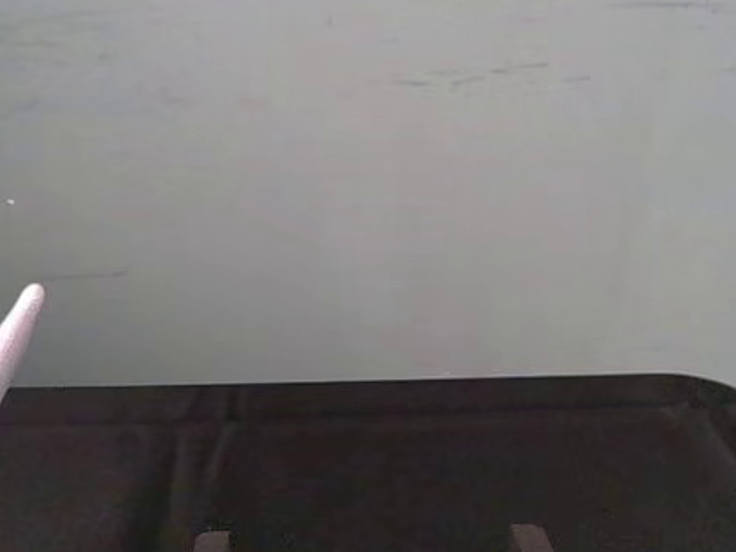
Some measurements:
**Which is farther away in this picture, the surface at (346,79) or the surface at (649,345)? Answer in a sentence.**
That's the surface at (649,345).

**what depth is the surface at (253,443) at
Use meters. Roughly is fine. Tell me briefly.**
About 0.40 meters.

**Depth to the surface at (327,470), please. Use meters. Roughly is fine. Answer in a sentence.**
That's 0.37 meters.

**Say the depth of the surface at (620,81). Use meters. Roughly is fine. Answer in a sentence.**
I'd say 0.67 meters.

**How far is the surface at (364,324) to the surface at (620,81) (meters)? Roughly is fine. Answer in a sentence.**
It comes to 0.35 meters.

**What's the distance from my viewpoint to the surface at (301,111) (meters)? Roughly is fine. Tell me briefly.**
Looks like 0.67 meters.

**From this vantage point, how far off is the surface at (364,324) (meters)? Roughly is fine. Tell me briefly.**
Roughly 0.77 meters.

